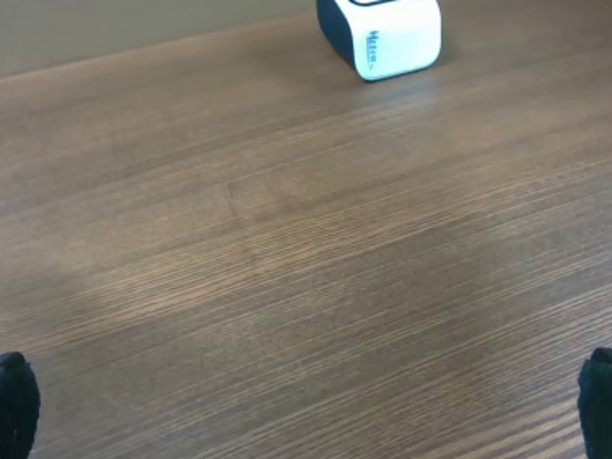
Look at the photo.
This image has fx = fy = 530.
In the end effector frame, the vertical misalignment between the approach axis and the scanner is 1.2 cm up.
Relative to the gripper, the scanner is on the right.
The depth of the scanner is 46.6 cm.
